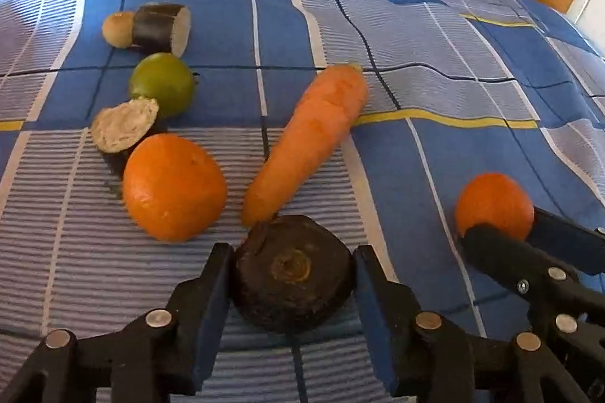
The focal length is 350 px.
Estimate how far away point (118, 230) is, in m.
0.125
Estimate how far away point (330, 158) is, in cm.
16.6
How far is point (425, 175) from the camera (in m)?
0.167
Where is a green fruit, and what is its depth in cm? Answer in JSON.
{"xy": [163, 85], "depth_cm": 14.9}
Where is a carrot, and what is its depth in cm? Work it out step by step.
Position in the image: (306, 141)
Edge pixels: (282, 134), (325, 160)
Size in the image = √((325 - 282)² + (160 - 134)²) = 50 px
Real size ≈ 2.2 cm
Depth = focal length · real size / size in the image = 350 · 2.2 / 50 = 15.4 cm
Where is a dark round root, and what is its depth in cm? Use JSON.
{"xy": [292, 288], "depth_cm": 10.1}
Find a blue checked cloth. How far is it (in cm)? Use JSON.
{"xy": [464, 85], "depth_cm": 22.6}
